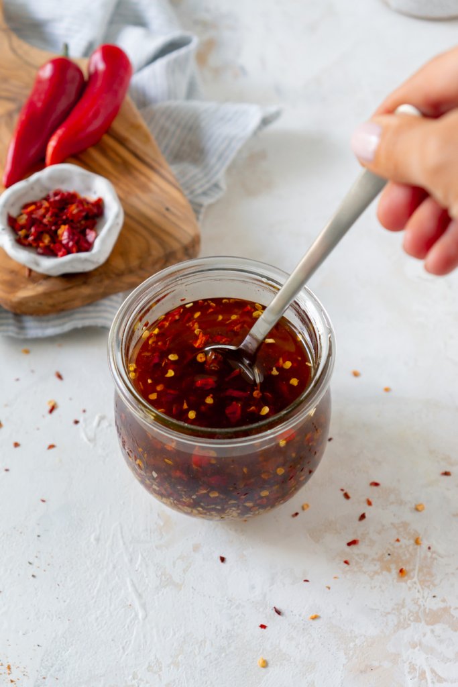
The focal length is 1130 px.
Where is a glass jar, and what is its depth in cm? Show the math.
Location: (207, 451)
Opposite edges: (207, 259), (232, 516)
Size in pixels = √((232 - 207)² + (516 - 259)²) = 258 px
Actual size ≈ 9.5 cm
Distance = focal length × actual size / size in pixels = 1130 × 9.5 / 258 = 41.6 cm
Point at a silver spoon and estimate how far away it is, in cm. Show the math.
Location: (304, 270)
Opposite edges: (234, 367), (418, 111)
Size in pixels = √((418 - 234)² + (367 - 111)²) = 315 px
Actual size ≈ 10.4 cm
Distance = focal length × actual size / size in pixels = 1130 × 10.4 / 315 = 37.3 cm
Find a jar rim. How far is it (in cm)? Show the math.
Location: (223, 433)
Opposite edges: (110, 334), (330, 373)
Size in pixels = √((330 - 110)² + (373 - 334)²) = 223 px
Actual size ≈ 8.2 cm
Distance = focal length × actual size / size in pixels = 1130 × 8.2 / 223 = 41.6 cm
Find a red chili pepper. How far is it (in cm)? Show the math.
Location: (92, 104)
Opposite edges: (55, 164), (123, 51)
Size in pixels = √((123 - 55)² + (164 - 51)²) = 132 px
Actual size ≈ 6.6 cm
Distance = focal length × actual size / size in pixels = 1130 × 6.6 / 132 = 56.5 cm
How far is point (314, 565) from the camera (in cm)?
44.2
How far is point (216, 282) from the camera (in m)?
0.460
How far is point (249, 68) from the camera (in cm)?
65.6
